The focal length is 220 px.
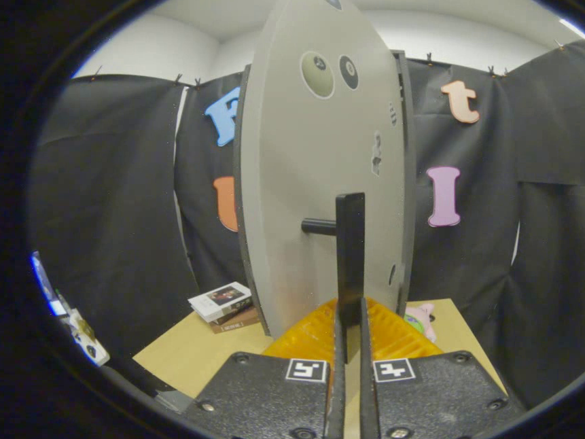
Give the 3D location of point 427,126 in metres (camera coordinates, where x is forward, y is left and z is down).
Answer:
(0.736, -0.562, -0.473)

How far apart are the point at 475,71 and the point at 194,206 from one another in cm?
174.2

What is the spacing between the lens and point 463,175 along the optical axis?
710mm

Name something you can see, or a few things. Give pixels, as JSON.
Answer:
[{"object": "cabinet door", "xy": [315, 191]}]

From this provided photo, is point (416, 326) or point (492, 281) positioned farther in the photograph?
point (492, 281)

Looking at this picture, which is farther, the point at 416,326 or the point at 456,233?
the point at 456,233

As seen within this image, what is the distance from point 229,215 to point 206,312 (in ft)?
1.822

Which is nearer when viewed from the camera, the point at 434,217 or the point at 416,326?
the point at 416,326

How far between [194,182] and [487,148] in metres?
1.498

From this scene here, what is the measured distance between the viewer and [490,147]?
0.626 meters

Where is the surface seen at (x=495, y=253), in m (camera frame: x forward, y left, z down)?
(0.686, -0.934, 0.201)

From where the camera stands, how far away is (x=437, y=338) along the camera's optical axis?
20.78 inches

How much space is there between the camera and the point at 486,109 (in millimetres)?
582

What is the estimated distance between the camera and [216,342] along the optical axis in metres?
0.652

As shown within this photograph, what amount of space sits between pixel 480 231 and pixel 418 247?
1.045 feet

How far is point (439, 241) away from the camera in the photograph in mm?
802

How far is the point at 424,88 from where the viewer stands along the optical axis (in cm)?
69.7

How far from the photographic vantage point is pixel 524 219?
21.82 inches
